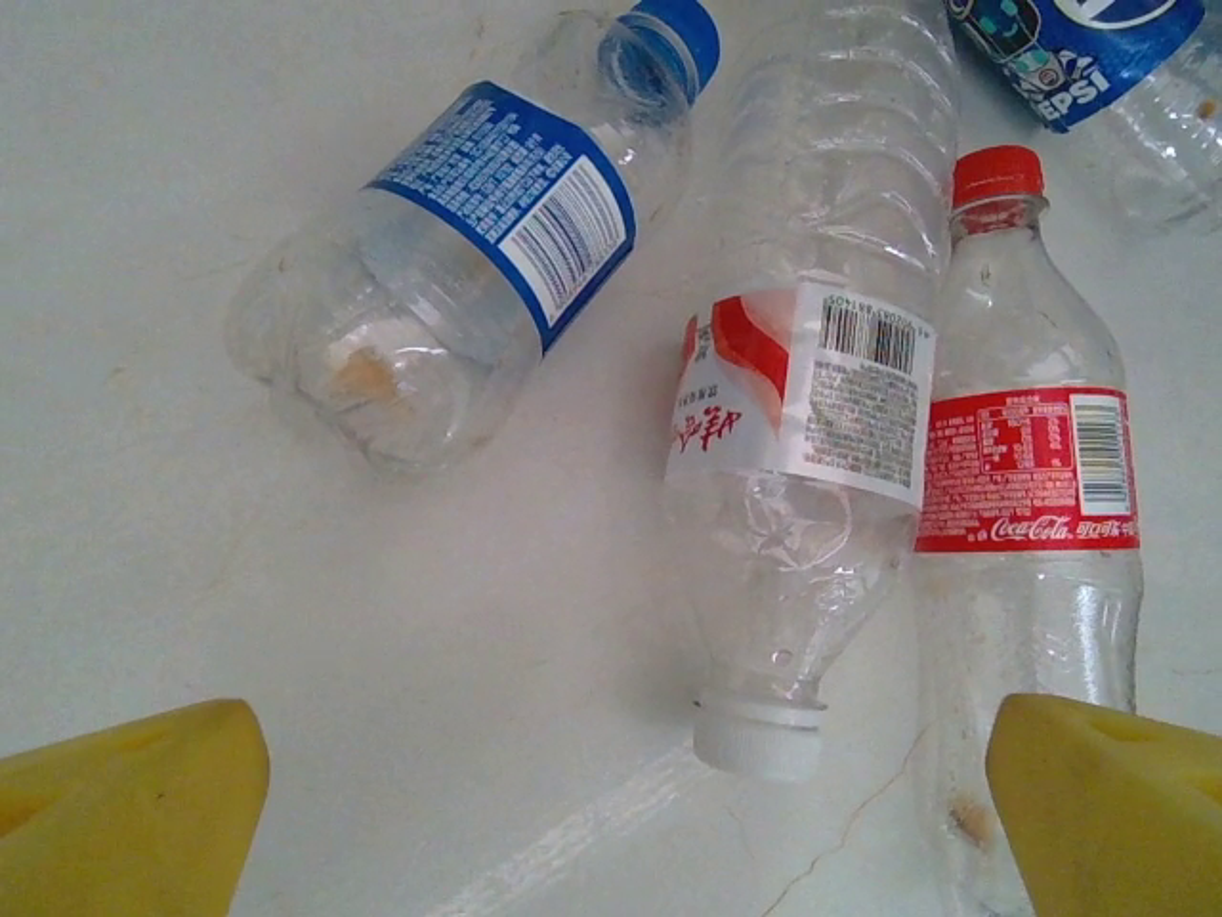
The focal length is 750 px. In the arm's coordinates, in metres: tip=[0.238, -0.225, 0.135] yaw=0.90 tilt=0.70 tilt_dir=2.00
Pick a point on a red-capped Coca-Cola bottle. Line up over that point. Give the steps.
Red-capped Coca-Cola bottle: at (1028, 562)
Going straight down, the gripper lands at: (469, 656)
Error right in the picture ≈ 0.144 m
Error up in the picture ≈ 0.023 m
Picture right, in the arm's axes = (cos(yaw), sin(yaw)) = (cos(0.90), sin(0.90)) = (0.622, 0.783)
Picture up, in the arm's axes = (-sin(yaw), cos(yaw)) = (-0.783, 0.622)
Move = error right * picture right + error up * picture up = 0.144 * (0.622, 0.783) + 0.023 * (-0.783, 0.622) = (0.072, 0.127) m
Goal = tip + move = (0.238, -0.225) + (0.072, 0.127) = (0.310, -0.098) m
Distance to move = sqrt(0.072^2 + 0.127^2) = 0.146 m
Already lined up (within 0.02 m)? 0.146 >= 0.02, so no
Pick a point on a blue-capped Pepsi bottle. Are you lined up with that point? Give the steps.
Blue-capped Pepsi bottle: at (409, 310)
Going straight down, the gripper lands at: (469, 656)
Error right in the picture ≈ -0.023 m
Error up in the picture ≈ 0.075 m
Picture right, in the arm's axes = (cos(yaw), sin(yaw)) = (cos(0.90), sin(0.90)) = (0.622, 0.783)
Picture up, in the arm's axes = (-sin(yaw), cos(yaw)) = (-0.783, 0.622)
Move = error right * picture right + error up * picture up = -0.023 * (0.622, 0.783) + 0.075 * (-0.783, 0.622) = (-0.073, 0.029) m
Goal = tip + move = (0.238, -0.225) + (-0.073, 0.029) = (0.165, -0.196) m
Distance to move = sqrt((-0.073)^2 + 0.029^2) = 0.079 m
Lined up (within 0.02 m)? 0.079 >= 0.02, so no
